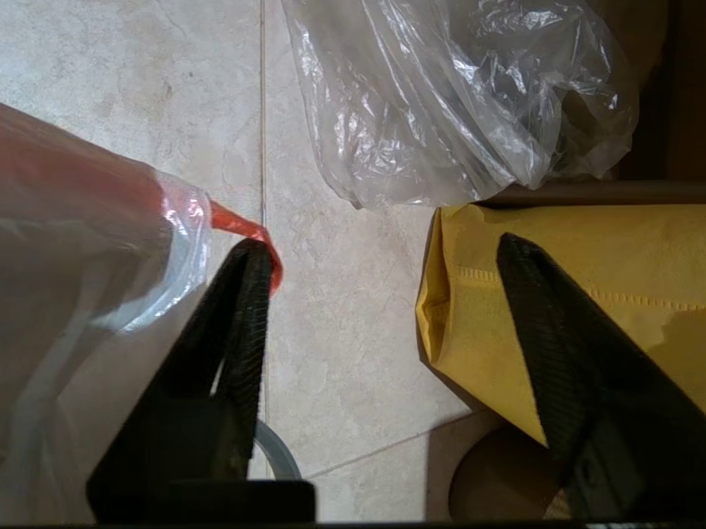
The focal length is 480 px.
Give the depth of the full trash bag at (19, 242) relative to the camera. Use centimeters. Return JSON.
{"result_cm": 22.7}

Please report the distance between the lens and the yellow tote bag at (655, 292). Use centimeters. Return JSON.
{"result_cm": 31.1}

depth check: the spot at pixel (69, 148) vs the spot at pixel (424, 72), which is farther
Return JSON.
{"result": "spot at pixel (424, 72)"}

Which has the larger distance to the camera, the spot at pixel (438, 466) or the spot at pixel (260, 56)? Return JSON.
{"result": "spot at pixel (438, 466)"}

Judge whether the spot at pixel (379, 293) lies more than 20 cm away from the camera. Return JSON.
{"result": true}

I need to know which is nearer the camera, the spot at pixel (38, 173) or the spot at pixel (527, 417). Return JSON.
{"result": "spot at pixel (38, 173)"}

